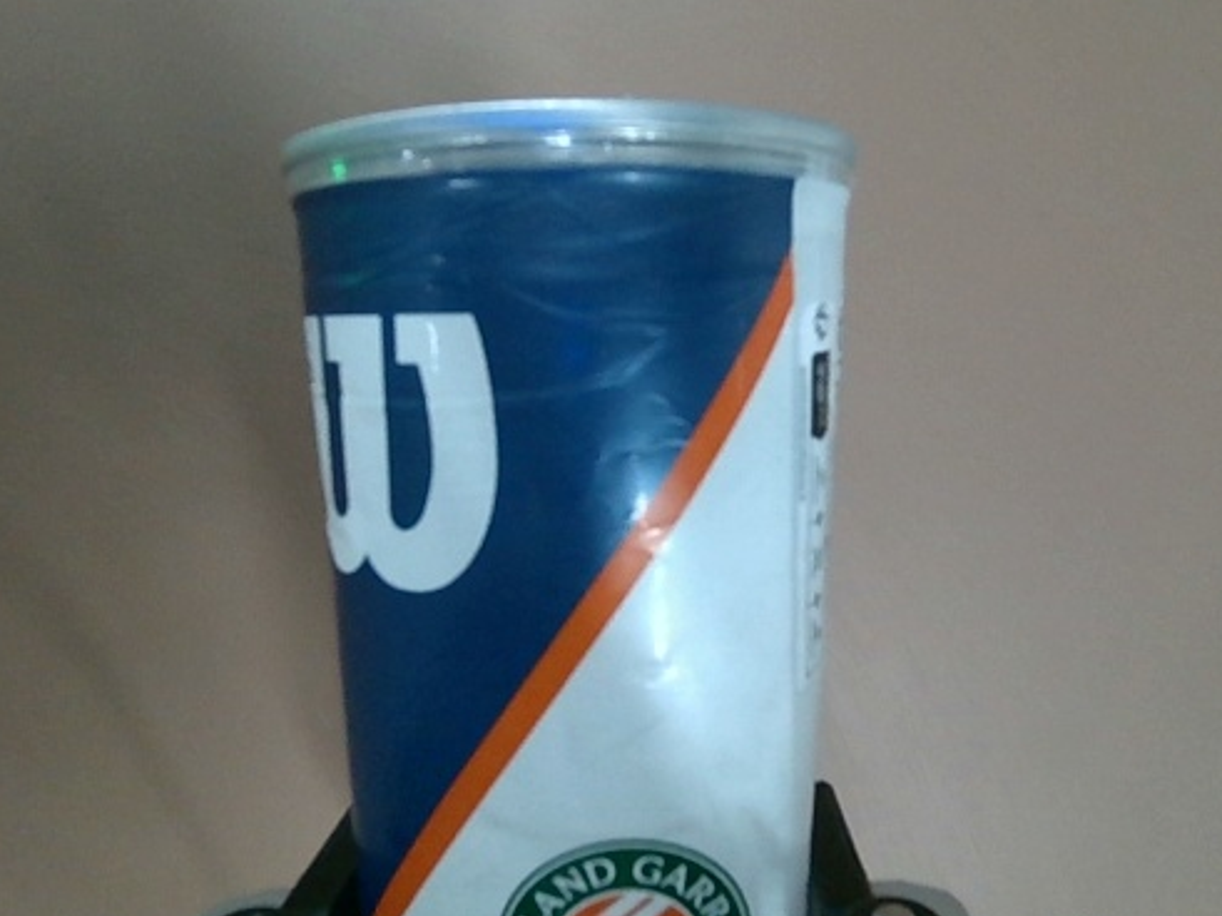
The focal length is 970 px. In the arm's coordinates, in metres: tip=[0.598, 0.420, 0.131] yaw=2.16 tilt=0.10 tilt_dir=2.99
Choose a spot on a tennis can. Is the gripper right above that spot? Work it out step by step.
Tennis can: at (568, 573)
Going straight down, the gripper lands at: (596, 824)
Offset right in the image ≈ -0.003 m
Offset up in the image ≈ 0.051 m
Image right, in the arm's axes = (cos(yaw), sin(yaw)) = (cos(2.16), sin(2.16)) = (-0.556, 0.831)
Image up, in the arm's axes = (-sin(yaw), cos(yaw)) = (-0.831, -0.556)
Move = offset right × image right + offset up × image up = -0.003 × (-0.556, 0.831) + 0.051 × (-0.831, -0.556) = (-0.041, -0.031) m
Target = tip + move = (0.598, 0.420) + (-0.041, -0.031) = (0.557, 0.389) m
Length of the move = √((-0.041)² + (-0.031)²) = 0.051 m
Lined up (within 0.02 m)? 0.051 ≥ 0.02, so no
